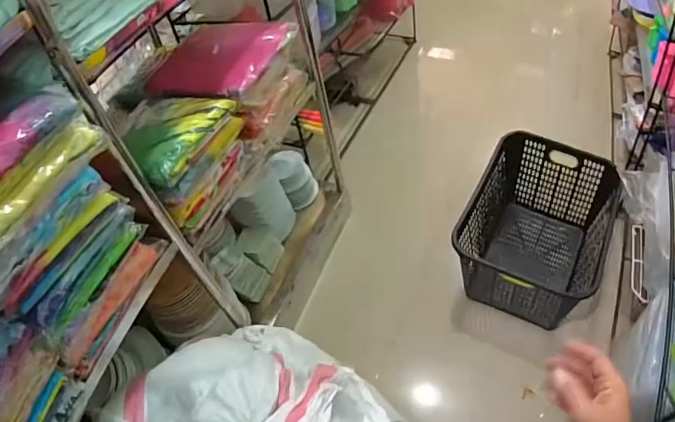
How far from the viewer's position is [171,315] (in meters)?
1.239

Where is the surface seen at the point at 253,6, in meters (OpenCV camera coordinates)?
(-0.269, -0.648, 1.369)

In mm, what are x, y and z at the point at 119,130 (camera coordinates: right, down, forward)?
(-478, -187, 946)

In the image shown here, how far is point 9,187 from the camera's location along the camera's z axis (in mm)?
503

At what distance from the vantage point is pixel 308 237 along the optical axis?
1.584 meters

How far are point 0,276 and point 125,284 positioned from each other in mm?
288

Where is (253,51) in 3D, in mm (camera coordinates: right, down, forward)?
(-194, -368, 1030)

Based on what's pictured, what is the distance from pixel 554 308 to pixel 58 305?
1.227m

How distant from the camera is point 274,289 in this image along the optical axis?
149.8 cm

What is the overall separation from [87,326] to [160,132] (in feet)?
1.281

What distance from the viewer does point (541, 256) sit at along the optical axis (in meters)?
1.526

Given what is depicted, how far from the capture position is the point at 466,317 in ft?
5.066

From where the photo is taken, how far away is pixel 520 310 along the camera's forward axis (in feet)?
4.349

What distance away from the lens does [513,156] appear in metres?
1.556

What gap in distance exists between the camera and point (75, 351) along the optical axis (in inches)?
26.99
